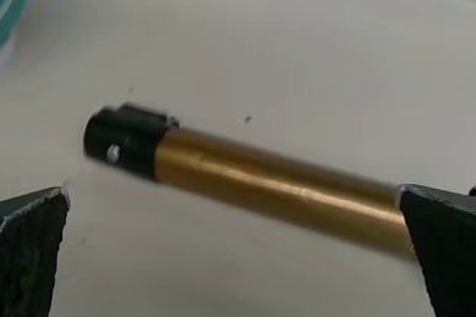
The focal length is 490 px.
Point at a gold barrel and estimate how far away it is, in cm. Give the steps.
Pixel: (342, 205)
Edge pixels: (279, 217), (297, 160)
Apparent span = √((297 - 279)² + (217 - 160)²) = 60 px
Real span ≈ 2.6 cm
Depth = focal length · real span / apparent span = 490 · 2.6 / 60 = 21.2 cm
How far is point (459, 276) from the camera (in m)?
0.079
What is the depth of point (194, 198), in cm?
23.8
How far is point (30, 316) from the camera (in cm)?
7.9
